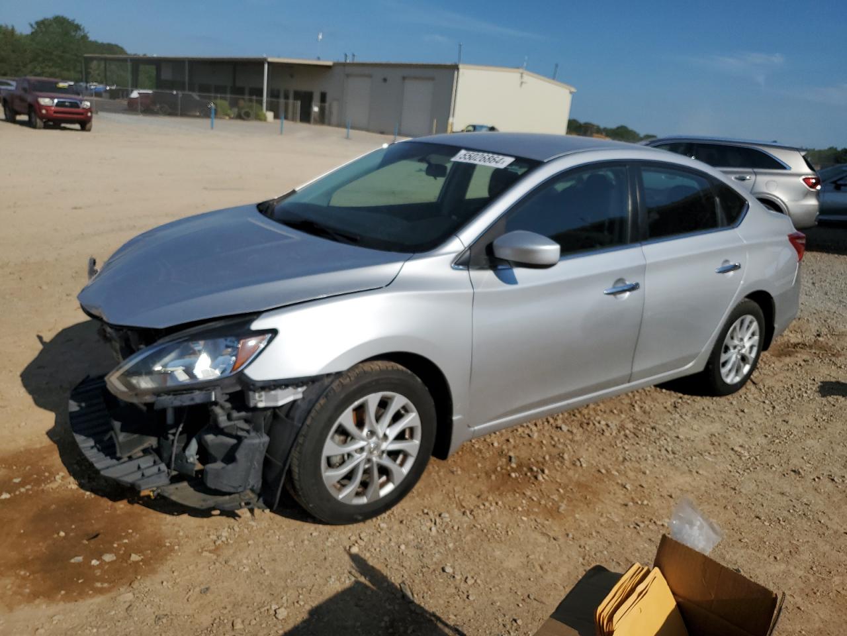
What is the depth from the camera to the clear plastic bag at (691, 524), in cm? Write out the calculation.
Edges: (671, 513), (718, 544)
Actual size across the view ≈ 16.3 cm
Size in pixels = sqrt((718 - 671)^2 + (544 - 513)^2) = 56 px
Focal length ≈ 770 px
Depth = focal length * actual size / size in pixels = 770 * 16.3 / 56 = 224.1 cm
